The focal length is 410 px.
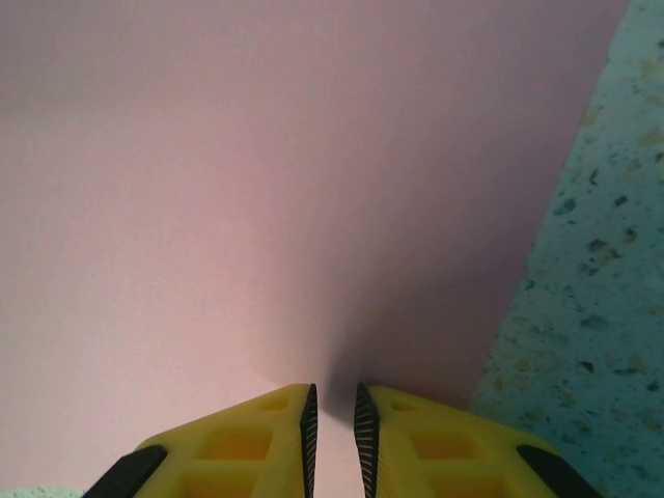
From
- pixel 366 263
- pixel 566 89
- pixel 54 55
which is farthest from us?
pixel 54 55

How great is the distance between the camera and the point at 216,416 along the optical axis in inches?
2.90

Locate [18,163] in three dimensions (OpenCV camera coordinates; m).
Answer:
(-0.102, -0.029, 0.130)

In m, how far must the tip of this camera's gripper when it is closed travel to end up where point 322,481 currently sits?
0.026

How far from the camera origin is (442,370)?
0.083 metres

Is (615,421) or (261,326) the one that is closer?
(615,421)

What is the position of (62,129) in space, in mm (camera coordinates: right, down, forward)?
(-79, -36, 117)

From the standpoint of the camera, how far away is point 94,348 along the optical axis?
0.433 feet

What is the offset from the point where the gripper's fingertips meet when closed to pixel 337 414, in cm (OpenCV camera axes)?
(0.0, 0.4, 0.3)

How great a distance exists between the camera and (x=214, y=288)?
0.104 m

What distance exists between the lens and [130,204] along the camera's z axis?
4.36 inches

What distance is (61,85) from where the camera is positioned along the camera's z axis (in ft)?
0.373

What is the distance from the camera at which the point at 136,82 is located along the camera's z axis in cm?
10.1

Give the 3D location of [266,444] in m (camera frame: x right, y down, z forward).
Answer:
(-0.011, 0.032, 0.068)

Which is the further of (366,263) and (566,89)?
(366,263)

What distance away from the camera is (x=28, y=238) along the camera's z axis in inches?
5.36

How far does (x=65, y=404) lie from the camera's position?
0.483 ft

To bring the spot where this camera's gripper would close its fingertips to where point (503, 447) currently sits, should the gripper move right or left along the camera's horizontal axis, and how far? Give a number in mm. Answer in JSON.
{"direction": "right", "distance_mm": 25}

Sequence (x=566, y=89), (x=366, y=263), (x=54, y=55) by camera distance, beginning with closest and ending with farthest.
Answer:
(x=566, y=89)
(x=366, y=263)
(x=54, y=55)

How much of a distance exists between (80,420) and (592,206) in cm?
17.0

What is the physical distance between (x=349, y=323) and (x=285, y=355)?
0.020 metres

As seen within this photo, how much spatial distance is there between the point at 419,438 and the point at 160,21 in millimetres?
105

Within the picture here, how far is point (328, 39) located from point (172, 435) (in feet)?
0.251

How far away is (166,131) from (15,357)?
12.2cm

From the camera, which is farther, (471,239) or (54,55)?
(54,55)

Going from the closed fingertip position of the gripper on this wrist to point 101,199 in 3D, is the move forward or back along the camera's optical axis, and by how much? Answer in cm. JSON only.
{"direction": "forward", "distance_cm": 2.3}

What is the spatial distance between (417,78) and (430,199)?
0.022 meters
